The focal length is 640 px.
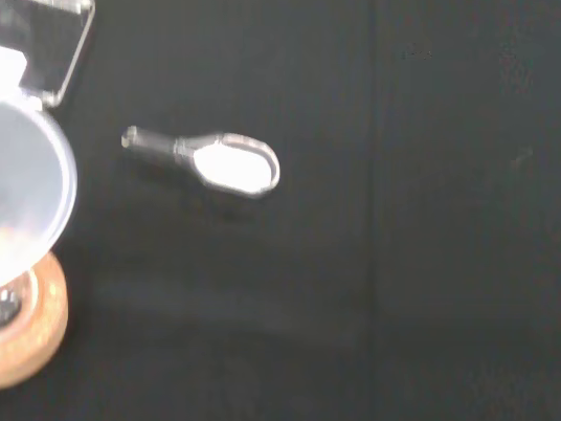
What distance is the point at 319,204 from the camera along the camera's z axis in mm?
451

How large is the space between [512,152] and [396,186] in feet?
0.377

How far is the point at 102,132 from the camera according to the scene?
0.433 metres

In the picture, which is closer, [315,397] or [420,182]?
[315,397]

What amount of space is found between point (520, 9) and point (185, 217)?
39.4 centimetres

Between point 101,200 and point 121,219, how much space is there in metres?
0.019

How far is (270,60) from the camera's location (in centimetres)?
50.1

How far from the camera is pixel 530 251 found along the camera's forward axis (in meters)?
0.480

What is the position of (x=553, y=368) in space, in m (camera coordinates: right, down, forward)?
(0.184, 0.106, 0.439)

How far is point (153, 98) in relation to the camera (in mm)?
456

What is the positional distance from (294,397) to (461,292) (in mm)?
145

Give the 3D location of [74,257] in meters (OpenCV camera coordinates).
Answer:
(-0.125, 0.028, 0.388)

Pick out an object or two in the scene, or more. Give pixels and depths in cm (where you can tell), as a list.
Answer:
- clear rack (34,21)
- weighing funnel (228,162): 44.2 cm

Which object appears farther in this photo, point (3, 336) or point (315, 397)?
point (315, 397)

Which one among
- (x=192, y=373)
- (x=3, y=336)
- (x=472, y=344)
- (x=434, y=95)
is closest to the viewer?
(x=3, y=336)

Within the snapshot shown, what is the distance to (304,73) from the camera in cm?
50.4

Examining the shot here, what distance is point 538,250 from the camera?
0.483 m

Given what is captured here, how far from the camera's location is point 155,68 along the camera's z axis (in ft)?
1.538
